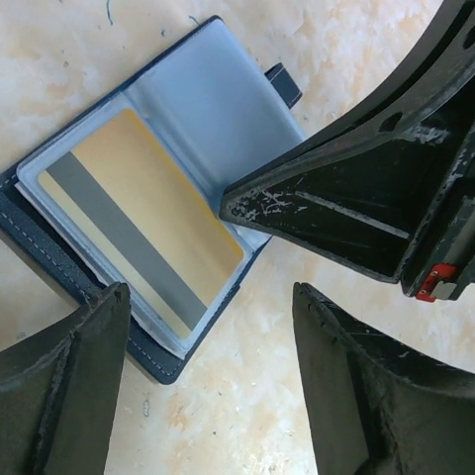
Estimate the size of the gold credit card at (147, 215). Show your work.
Actual size ≈ 8.5 cm
Opposite edges: (81, 141), (217, 294)
Size in the image = √((217 - 81)² + (294 - 141)²) = 205 px
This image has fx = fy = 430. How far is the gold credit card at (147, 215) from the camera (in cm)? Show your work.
Depth = focal length · actual size / size in the image = 430 · 8.5 / 205 = 17.8 cm
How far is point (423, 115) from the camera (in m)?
0.14
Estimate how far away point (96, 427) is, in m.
0.11
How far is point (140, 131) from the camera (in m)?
0.18
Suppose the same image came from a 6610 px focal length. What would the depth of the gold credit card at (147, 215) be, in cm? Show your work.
Depth = focal length · actual size / size in the image = 6610 · 8.5 / 205 = 274.1 cm
